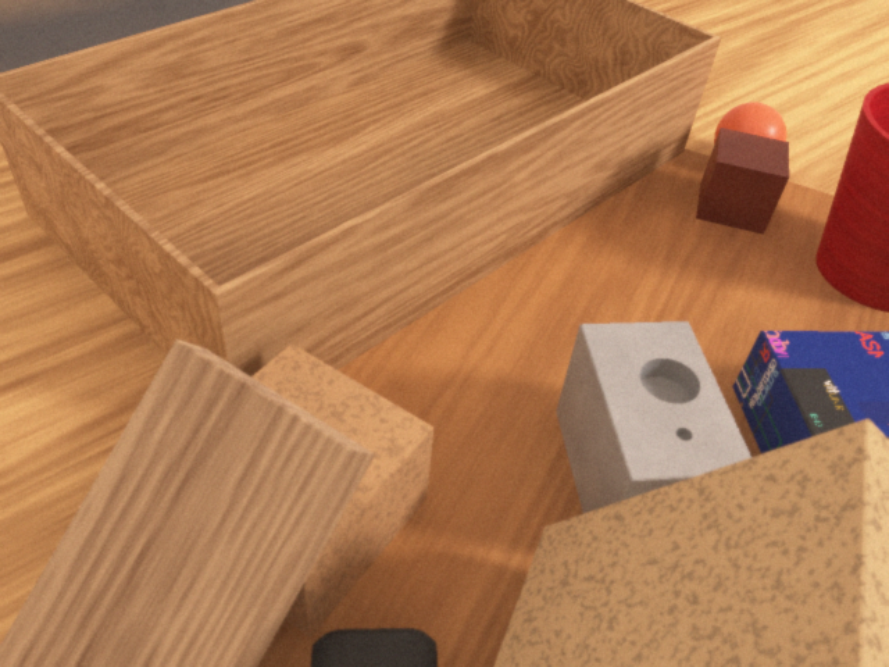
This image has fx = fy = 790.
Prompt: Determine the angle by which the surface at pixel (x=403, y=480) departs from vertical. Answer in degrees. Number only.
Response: 0

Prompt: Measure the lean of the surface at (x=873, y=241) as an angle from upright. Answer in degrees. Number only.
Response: 8

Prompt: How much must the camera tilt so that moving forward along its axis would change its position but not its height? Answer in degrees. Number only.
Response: 45

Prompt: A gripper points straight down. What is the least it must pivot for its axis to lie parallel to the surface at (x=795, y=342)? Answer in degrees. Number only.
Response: 90

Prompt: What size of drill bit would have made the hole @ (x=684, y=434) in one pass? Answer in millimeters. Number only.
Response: 6

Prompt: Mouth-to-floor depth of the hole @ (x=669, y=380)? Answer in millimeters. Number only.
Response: 10

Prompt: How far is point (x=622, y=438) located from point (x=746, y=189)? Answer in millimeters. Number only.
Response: 225

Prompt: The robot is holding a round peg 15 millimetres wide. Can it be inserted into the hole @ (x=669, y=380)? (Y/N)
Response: Y

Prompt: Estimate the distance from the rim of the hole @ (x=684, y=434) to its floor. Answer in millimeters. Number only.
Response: 4

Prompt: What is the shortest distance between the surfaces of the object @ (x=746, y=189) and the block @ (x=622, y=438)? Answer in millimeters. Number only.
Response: 151

